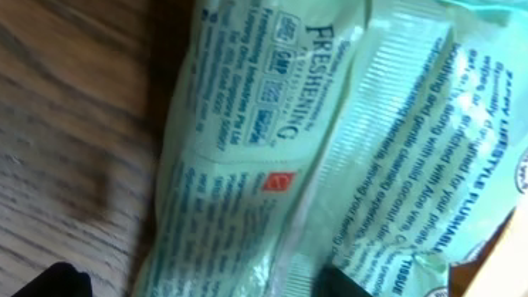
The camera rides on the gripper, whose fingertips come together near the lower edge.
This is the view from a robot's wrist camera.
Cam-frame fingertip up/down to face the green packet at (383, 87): up
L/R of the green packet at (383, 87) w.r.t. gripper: right
